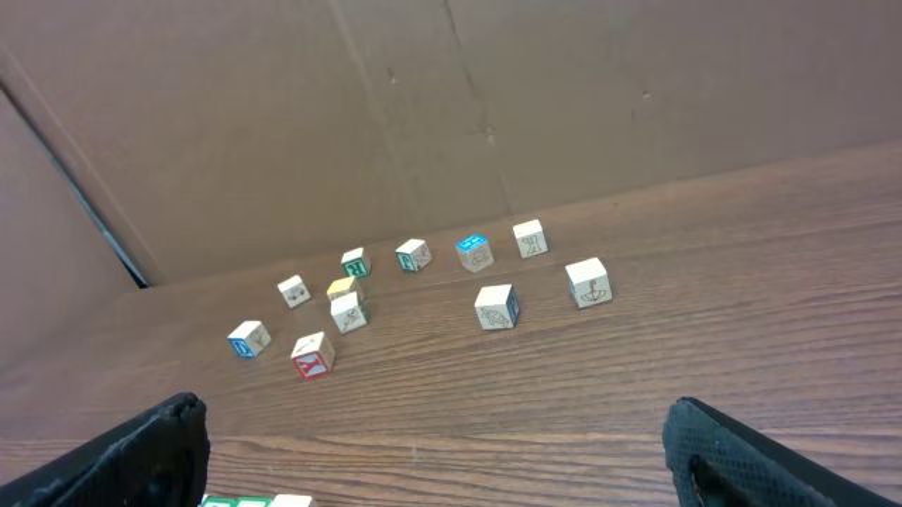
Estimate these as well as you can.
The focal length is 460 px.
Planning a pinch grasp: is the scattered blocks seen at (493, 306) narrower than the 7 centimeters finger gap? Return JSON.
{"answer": true}
